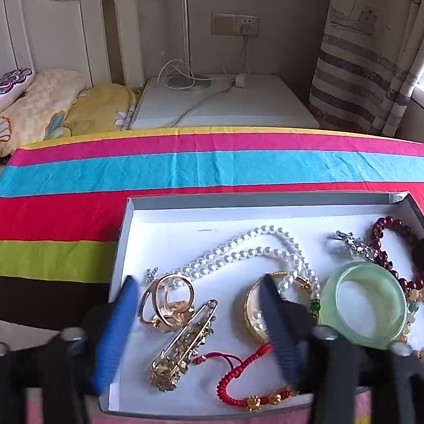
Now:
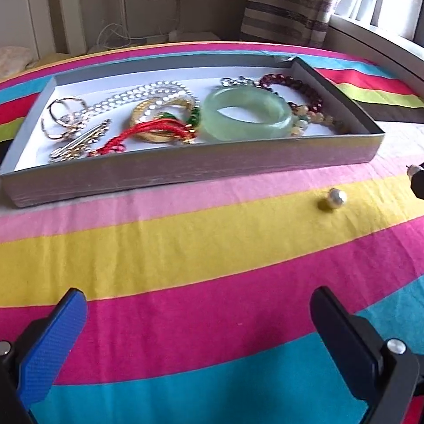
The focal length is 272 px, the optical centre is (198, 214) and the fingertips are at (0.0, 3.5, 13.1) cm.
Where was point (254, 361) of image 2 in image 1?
out of view
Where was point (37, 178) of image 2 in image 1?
out of view
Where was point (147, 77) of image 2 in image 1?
[249, 217]
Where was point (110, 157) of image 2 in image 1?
[237, 418]
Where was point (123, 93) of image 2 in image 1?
[225, 246]
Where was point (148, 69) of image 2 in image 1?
[249, 203]
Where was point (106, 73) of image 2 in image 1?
[200, 203]
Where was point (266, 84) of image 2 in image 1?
[379, 241]
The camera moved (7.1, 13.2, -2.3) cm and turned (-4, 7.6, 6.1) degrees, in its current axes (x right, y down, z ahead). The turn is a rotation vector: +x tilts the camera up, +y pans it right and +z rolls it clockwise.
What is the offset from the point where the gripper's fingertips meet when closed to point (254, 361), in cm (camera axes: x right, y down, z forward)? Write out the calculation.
Match in image 1: out of view, so can't triangulate
Depth by eye: about 11.2 cm
Right of the camera: about 2.6 cm
Down from the camera: about 6.8 cm
Offset = (right, down, depth) - fingertips = (2.6, 6.8, 11.2) - (0.0, 3.5, 13.1) = (2.6, 3.3, -1.9) cm
Between the fingers? no
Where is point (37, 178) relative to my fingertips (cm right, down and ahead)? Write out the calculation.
Match in image 1: out of view, so can't triangulate
Depth by eye: about 14.7 cm
Right of the camera: about -10.1 cm
Down from the camera: about -2.3 cm
Offset = (right, down, depth) - fingertips = (-10.1, -2.3, 14.7) - (0.0, 3.5, 13.1) = (-10.1, -5.8, 1.6) cm
Between the fingers? no
